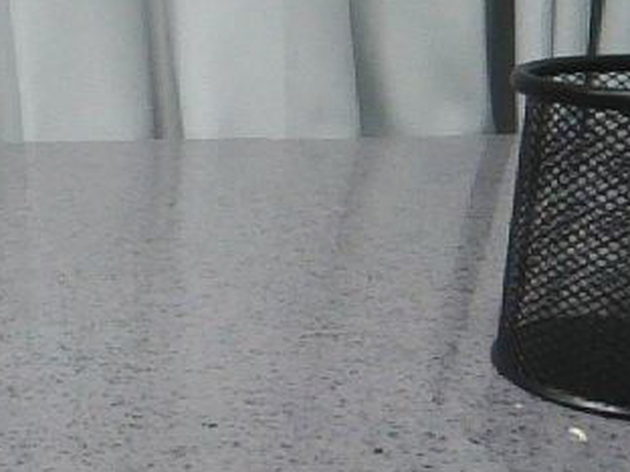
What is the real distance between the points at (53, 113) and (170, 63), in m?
0.103
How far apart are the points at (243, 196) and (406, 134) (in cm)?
13.6
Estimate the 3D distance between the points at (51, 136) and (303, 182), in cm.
18.3
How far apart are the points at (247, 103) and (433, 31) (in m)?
0.148
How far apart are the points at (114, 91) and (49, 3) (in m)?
0.072
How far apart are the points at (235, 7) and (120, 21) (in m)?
0.079
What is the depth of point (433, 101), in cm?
73.8
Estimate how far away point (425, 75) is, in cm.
73.0
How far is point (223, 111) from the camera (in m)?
0.702
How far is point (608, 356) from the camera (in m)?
0.295
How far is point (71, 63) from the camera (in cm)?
68.4
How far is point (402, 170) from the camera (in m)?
0.754
